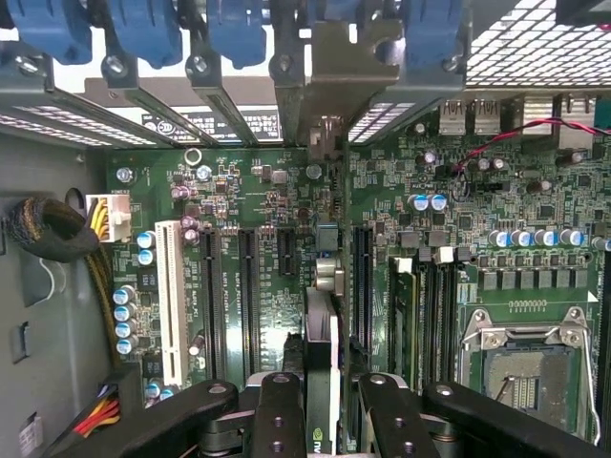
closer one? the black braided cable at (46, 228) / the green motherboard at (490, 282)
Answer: The black braided cable
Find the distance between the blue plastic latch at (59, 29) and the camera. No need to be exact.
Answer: Roughly 3 inches
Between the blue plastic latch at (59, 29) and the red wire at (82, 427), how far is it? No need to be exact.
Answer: Roughly 6 inches
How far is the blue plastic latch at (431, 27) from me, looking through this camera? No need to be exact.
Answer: Roughly 3 inches
